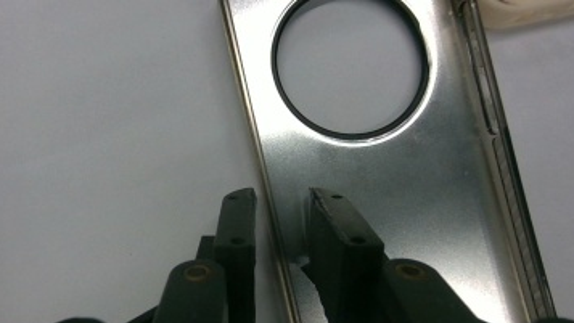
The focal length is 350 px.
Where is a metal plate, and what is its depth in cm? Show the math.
Pixel: (425, 174)
Edges: (268, 198), (510, 145)
Size in the image = sqrt((510 - 268)^2 + (198 - 145)^2) = 248 px
Physical size ≈ 8.5 cm
Distance = focal length * physical size / size in the image = 350 * 8.5 / 248 = 12.0 cm
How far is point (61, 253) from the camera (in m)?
0.112
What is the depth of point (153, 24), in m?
0.119
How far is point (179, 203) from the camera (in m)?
0.115
